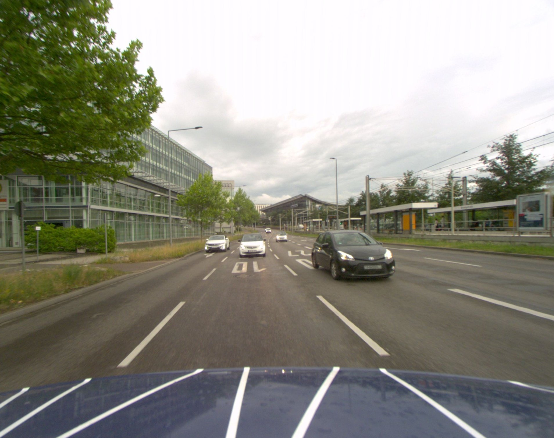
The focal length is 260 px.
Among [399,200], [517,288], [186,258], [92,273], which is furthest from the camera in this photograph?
[399,200]

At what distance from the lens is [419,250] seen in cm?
1782

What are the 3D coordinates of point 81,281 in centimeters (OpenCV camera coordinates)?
(-631, 199, 772)

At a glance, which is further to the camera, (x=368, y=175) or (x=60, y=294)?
(x=368, y=175)

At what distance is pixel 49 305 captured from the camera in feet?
18.9

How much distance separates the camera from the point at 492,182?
42384 millimetres

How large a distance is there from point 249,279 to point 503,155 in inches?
1948

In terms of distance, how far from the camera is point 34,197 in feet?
81.1

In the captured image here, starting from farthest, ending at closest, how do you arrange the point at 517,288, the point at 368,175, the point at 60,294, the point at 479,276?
1. the point at 368,175
2. the point at 479,276
3. the point at 517,288
4. the point at 60,294

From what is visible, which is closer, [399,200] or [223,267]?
[223,267]

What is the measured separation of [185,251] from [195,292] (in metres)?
14.5

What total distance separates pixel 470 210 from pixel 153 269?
33989 millimetres

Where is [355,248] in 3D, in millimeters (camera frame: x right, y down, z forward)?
(2385, 963, 8679)

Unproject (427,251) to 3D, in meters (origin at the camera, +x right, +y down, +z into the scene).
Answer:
(8.73, 1.99, 16.78)

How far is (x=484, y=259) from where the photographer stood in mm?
12743

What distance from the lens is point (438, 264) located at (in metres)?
11.5

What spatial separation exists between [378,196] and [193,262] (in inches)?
2707

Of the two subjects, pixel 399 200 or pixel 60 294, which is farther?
pixel 399 200

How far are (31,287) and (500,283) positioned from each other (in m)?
13.1

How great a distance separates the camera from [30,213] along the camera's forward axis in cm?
2612

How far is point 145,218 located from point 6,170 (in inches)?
1275

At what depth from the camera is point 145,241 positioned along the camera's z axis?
36699 millimetres

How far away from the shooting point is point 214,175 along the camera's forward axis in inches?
1315
